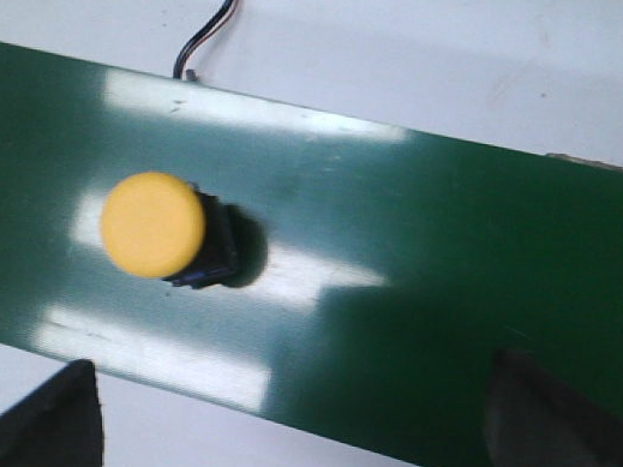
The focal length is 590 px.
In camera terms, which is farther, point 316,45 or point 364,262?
point 316,45

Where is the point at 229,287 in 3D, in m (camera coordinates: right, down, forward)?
(-0.038, 0.025, 0.276)

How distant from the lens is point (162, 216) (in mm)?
187

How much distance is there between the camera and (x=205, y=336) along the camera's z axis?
274 mm

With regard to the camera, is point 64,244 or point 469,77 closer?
point 64,244

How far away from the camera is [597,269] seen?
0.263 meters

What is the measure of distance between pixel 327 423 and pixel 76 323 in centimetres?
12.7

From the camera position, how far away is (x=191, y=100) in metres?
0.286

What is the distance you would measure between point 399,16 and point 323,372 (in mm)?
214

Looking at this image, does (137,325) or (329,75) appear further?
(329,75)

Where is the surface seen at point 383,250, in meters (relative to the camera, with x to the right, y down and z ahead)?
(0.033, 0.008, 0.272)

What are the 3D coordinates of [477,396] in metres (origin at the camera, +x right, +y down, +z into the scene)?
(0.072, 0.071, 0.262)

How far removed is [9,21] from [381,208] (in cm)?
27.2

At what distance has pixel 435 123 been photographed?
343 mm

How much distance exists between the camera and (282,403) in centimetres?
26.8

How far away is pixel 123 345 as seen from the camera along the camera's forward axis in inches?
10.90

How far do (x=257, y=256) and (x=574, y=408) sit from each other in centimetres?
19.7

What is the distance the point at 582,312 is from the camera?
0.858 ft

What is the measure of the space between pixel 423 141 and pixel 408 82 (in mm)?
86

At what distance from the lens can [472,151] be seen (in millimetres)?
271

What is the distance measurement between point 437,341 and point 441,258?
0.121 ft
